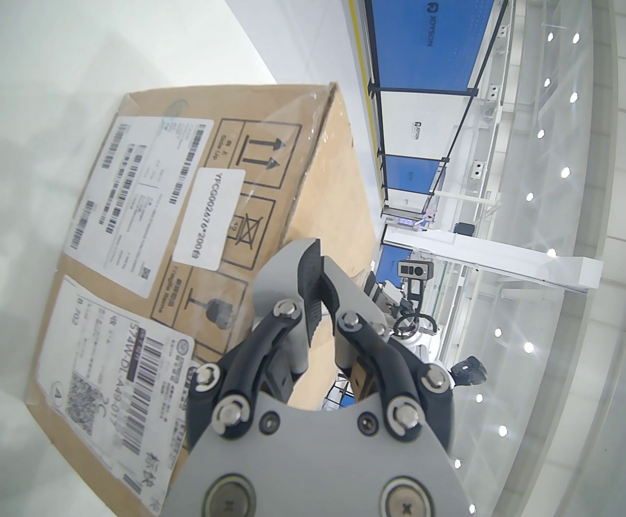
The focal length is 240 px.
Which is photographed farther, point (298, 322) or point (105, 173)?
point (105, 173)

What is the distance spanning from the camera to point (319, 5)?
52.77 inches

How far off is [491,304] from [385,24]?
5011 millimetres

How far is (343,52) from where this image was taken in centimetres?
181.5

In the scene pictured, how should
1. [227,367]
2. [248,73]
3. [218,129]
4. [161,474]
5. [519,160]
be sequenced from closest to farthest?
[227,367] → [161,474] → [218,129] → [248,73] → [519,160]

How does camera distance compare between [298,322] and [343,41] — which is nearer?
[298,322]

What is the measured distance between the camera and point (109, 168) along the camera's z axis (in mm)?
141

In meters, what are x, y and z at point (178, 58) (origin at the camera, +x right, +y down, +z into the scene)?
(-0.117, -0.165, 0.181)

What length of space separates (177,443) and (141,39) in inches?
9.95

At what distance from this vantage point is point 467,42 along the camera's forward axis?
1795 mm

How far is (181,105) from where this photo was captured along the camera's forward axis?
0.432ft

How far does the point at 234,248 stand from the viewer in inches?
4.13

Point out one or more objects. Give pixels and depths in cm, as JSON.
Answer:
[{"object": "labels", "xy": [130, 206], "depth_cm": 12.8}]

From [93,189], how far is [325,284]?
0.163 metres

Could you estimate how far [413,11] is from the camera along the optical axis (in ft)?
5.613

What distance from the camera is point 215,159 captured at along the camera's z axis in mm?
118

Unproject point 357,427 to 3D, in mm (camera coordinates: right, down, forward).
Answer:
(9, 42, 56)

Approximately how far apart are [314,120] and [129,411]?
16.1 centimetres
